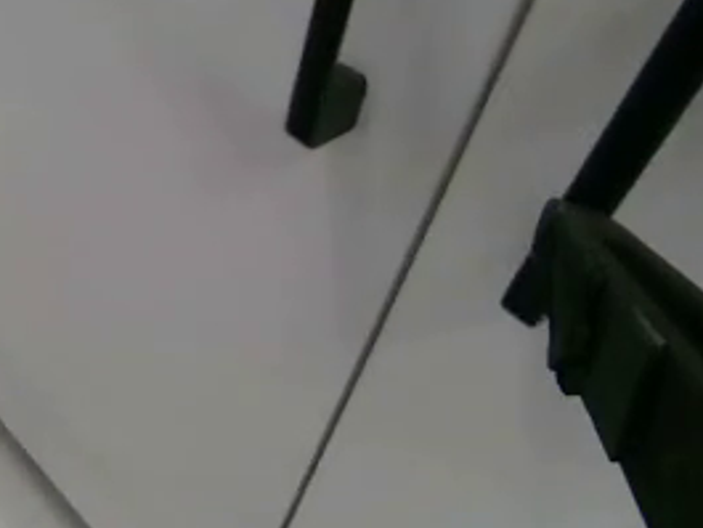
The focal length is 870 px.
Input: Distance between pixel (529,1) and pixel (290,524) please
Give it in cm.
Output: It's about 27.1 centimetres.
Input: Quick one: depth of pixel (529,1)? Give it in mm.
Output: Looks like 212 millimetres.
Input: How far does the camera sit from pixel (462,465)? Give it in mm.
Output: I'd estimate 302 millimetres.
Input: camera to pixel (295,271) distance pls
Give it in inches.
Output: Estimated at 12.3 inches.
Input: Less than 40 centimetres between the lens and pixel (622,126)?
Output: Yes
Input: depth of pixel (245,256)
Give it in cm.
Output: Roughly 33.0 centimetres from the viewpoint.
